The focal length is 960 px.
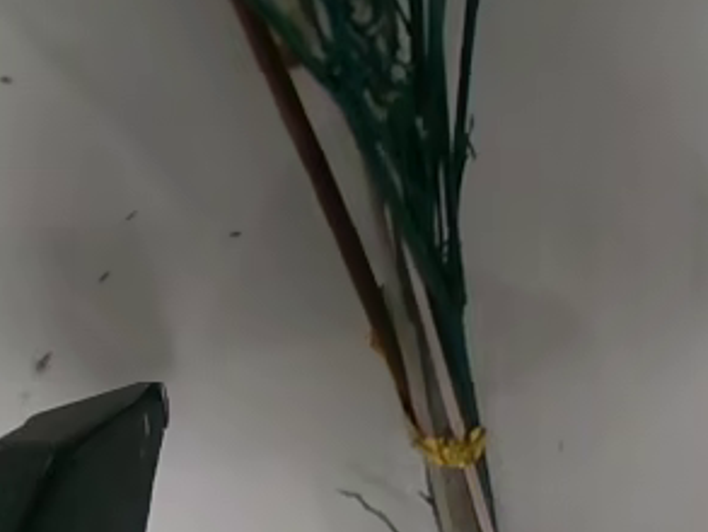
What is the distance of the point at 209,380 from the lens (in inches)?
4.62

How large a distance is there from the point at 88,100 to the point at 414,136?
3.9cm

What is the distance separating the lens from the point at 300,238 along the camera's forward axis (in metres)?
0.116

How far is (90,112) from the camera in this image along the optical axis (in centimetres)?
11.2

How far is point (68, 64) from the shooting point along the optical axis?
110mm

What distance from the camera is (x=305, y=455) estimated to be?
0.395ft

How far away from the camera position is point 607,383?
0.125m

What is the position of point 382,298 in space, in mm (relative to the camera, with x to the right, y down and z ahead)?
(4, 4, 112)

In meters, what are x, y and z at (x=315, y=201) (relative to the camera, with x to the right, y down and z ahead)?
(-0.004, -0.007, 0.115)

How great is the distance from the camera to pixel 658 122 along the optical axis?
120 millimetres

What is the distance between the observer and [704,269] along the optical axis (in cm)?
12.4

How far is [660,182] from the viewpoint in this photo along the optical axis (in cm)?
12.1

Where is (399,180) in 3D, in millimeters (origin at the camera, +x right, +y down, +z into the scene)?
(5, -9, 103)
